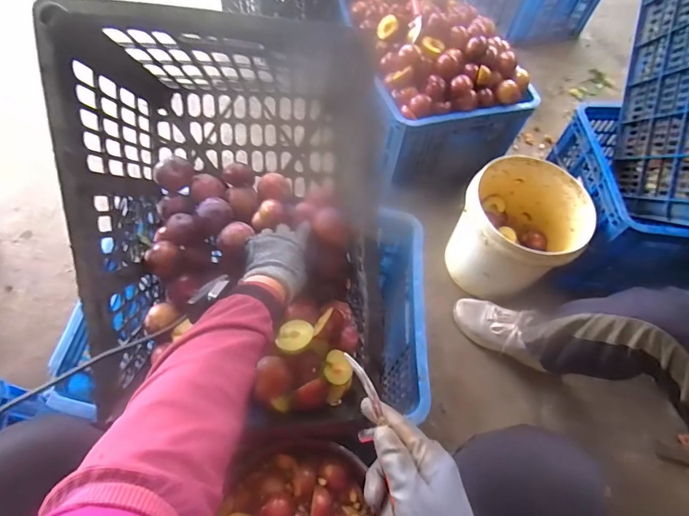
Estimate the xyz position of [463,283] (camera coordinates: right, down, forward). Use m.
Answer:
(0.303, 0.065, 0.989)

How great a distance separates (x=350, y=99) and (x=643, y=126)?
64.8cm

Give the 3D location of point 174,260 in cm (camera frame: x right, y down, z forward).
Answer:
(-27.2, 0.5, 62.1)

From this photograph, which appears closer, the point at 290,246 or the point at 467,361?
the point at 290,246

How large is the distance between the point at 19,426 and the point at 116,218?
0.251 meters

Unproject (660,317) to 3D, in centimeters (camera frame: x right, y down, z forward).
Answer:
(39.7, 7.5, 48.7)

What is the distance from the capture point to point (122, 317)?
0.511 m

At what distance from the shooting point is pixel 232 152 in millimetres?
669

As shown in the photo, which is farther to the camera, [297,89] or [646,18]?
[646,18]

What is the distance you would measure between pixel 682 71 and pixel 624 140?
0.180m

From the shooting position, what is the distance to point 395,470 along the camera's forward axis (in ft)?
1.005

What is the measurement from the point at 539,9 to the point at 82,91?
167.5 centimetres

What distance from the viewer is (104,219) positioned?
0.470 m

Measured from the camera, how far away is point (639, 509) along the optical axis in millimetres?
801

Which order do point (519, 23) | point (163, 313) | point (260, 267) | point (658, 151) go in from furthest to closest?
point (519, 23) > point (658, 151) > point (163, 313) > point (260, 267)

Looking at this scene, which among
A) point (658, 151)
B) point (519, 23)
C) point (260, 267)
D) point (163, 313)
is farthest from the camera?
point (519, 23)

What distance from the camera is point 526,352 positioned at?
0.886m

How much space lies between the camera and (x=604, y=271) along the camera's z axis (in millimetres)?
909

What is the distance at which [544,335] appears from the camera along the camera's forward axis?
0.709 m

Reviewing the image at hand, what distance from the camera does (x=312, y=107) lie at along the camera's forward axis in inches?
26.60

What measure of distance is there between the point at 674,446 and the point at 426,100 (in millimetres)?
862

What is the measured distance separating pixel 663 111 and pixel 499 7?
967 mm

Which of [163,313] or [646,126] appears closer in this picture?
[163,313]
